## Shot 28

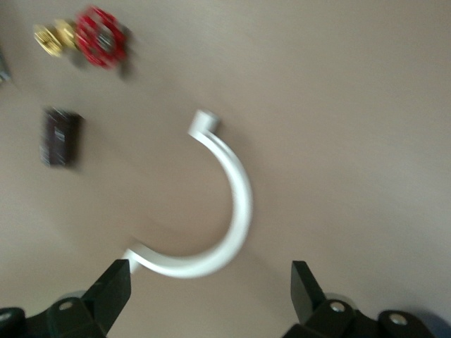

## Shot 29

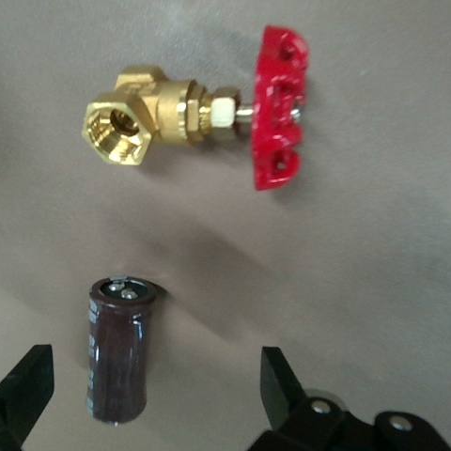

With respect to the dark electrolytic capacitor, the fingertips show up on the right side of the frame.
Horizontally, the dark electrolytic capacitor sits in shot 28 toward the left.
